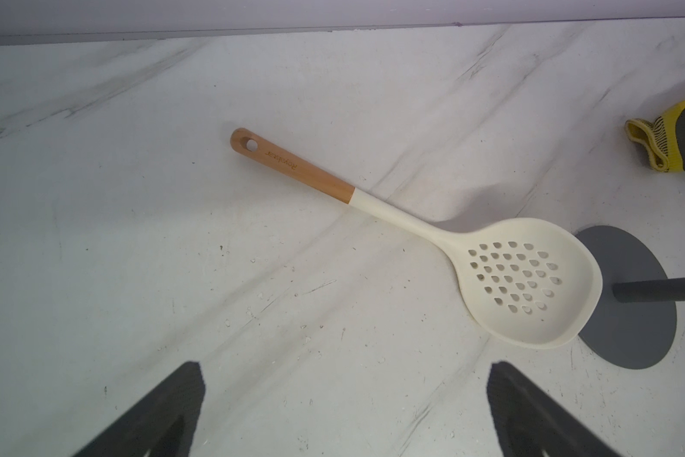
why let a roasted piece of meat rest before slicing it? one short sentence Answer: Resting helps the meat keep its juices when it's cut.
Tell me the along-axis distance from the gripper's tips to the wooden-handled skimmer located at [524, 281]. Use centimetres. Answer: 15.9 centimeters.
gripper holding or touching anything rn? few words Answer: Nothing, the jaws are empty
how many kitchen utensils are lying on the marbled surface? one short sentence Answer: There is one kitchen utensil on the surface.
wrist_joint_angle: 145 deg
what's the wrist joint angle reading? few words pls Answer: 145 degrees
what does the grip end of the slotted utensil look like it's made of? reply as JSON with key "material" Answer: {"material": "wood"}
